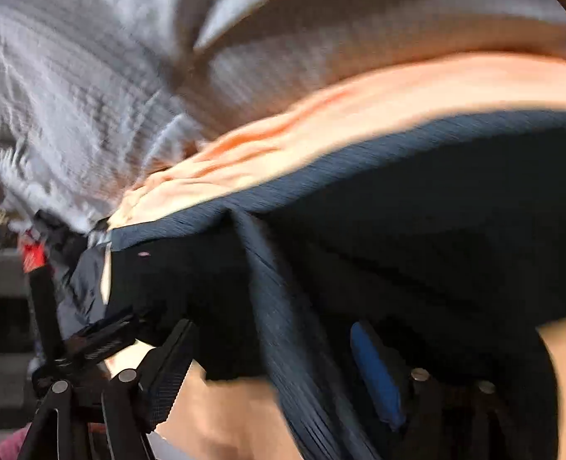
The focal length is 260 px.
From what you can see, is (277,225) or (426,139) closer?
(426,139)

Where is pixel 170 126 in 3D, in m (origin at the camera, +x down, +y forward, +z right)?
(-0.123, 0.259, -0.128)

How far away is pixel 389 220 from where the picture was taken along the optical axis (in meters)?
0.162

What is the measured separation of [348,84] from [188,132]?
0.180 metres

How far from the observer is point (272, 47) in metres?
0.172

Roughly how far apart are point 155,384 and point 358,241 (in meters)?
0.150

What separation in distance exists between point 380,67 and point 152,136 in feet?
0.859

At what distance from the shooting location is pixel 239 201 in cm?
24.7

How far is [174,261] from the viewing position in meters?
0.281

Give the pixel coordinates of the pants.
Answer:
(292, 327)

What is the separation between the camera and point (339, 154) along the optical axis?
20.0 centimetres

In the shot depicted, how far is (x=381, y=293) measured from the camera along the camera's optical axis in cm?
15.0

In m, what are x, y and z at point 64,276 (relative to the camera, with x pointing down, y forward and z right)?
(0.130, 0.593, -0.707)

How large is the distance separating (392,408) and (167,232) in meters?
0.321

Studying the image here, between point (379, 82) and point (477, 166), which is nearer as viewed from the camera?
point (477, 166)

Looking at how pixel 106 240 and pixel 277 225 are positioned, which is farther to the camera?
pixel 106 240

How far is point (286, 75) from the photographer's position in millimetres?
203

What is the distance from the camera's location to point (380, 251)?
0.162 metres
